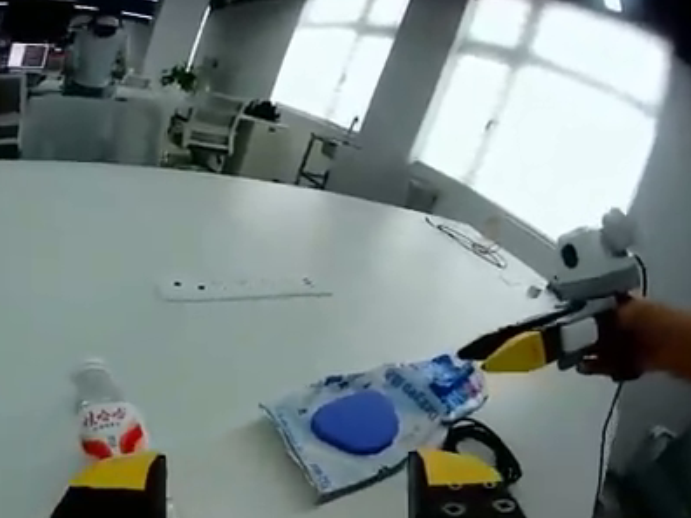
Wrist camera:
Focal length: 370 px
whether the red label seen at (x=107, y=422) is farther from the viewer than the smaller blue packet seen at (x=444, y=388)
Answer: No.
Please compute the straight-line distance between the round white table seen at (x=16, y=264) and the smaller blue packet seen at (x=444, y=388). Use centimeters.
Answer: 59.8 cm.
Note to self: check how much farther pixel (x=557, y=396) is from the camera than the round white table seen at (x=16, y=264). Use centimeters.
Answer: 29.3 cm.
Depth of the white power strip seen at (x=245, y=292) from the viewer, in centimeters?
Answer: 51.5 cm.
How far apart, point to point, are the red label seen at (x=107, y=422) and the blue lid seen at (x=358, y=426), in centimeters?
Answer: 24.5 cm.
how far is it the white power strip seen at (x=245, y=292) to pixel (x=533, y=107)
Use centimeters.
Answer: 259.8 cm.
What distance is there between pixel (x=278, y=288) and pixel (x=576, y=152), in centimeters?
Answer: 238.9 cm.
